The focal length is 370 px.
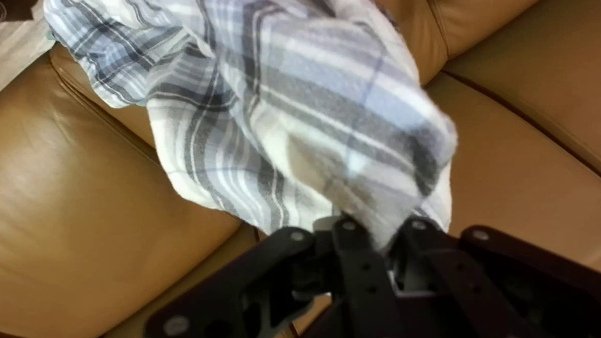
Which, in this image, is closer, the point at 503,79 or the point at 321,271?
the point at 321,271

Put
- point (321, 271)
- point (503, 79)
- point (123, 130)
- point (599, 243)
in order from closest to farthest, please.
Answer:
point (321, 271) < point (599, 243) < point (123, 130) < point (503, 79)

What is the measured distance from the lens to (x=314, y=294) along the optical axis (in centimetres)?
12.4

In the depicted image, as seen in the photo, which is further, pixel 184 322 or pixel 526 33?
pixel 526 33

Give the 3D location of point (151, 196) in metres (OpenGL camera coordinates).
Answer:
(-0.297, -0.054, -0.741)

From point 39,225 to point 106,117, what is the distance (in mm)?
249

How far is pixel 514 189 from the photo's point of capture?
0.645 metres

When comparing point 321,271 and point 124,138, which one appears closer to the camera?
point 321,271

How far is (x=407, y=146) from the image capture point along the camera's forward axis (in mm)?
131

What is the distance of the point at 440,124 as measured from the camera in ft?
0.422

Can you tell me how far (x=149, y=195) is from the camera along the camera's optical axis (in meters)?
0.739

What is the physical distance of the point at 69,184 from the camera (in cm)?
67.5

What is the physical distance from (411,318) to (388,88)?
0.075 meters

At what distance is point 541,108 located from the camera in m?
0.700

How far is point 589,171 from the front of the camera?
610 mm

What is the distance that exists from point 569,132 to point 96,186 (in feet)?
2.804

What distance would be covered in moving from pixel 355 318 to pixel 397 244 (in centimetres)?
6.2

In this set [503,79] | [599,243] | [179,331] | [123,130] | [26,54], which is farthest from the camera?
[26,54]

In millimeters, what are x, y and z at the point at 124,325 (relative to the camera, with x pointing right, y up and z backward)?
(-443, -394, -929)

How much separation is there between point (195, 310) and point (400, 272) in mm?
76

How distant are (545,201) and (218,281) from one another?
0.670 m

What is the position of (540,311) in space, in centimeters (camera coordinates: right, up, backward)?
(6.7, -4.0, -10.4)

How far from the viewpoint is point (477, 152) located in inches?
27.96
